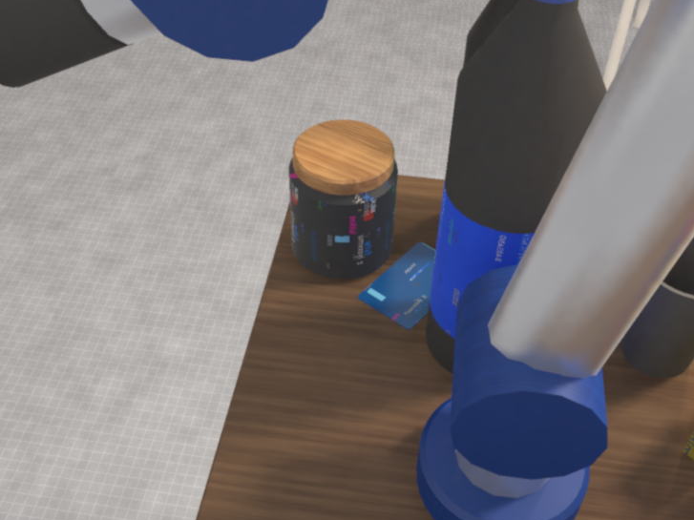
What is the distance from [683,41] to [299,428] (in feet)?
1.281

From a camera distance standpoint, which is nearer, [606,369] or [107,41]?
[107,41]

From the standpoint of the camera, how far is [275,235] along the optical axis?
1.928 metres

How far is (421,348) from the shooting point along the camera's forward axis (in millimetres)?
665

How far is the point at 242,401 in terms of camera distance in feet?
2.061

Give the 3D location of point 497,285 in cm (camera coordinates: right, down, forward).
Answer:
(8.7, 1.5, 49.7)

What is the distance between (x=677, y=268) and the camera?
25.36 inches

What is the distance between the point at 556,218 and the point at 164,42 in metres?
2.257

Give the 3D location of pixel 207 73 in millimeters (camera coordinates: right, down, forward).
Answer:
(-385, -514, 2372)

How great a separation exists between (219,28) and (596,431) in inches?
11.12

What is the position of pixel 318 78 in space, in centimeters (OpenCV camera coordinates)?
(-7.9, -49.9, 236.4)

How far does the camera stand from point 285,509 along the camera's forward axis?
0.569 meters

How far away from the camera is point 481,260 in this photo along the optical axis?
557mm

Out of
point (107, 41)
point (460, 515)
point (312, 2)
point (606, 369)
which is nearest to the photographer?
point (312, 2)

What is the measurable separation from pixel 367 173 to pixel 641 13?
2191 millimetres

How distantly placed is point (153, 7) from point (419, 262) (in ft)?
1.407

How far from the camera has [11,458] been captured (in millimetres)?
1520

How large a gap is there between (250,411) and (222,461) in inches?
1.73

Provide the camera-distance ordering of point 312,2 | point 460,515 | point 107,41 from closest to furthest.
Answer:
point 312,2 < point 107,41 < point 460,515

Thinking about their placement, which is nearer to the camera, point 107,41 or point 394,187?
point 107,41

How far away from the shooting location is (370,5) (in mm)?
2649

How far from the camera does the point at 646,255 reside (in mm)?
381
